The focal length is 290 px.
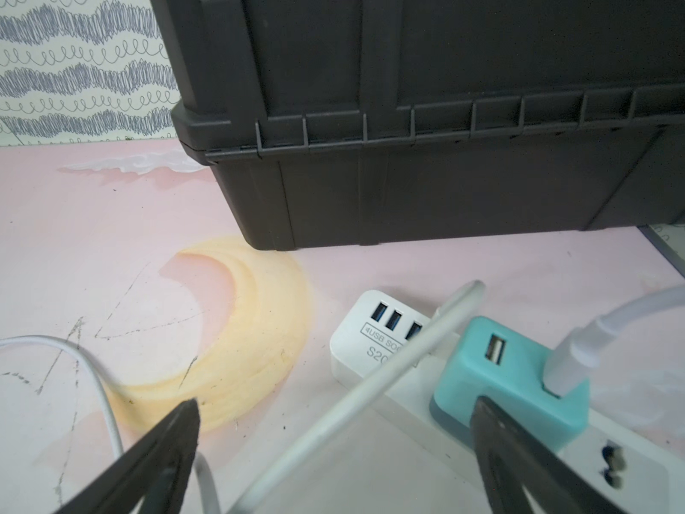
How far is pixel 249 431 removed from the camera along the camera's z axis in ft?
0.530

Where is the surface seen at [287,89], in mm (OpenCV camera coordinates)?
(-29, -81, 146)

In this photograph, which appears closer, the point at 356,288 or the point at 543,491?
the point at 543,491

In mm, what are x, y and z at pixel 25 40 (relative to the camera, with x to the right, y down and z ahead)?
(-394, -250, 334)

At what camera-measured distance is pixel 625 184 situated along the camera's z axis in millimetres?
209

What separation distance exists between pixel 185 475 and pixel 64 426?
14.3cm

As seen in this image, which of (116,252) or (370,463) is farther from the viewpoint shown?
(116,252)

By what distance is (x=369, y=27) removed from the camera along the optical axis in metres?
0.130

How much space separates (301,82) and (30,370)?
24.7cm

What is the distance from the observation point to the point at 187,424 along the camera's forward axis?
3.48 inches

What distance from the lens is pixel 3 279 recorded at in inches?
9.30

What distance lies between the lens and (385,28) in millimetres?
131

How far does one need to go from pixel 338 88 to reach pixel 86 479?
233 millimetres

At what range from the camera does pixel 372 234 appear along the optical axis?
0.771 feet

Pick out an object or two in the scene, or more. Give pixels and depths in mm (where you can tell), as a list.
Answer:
- teal USB charger (506, 379): 99 mm
- white power strip (372, 351): 157 mm
- thick white cord (369, 392)

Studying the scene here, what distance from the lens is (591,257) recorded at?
0.232 m

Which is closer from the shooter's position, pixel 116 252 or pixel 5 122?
pixel 116 252

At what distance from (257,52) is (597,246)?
0.278 metres
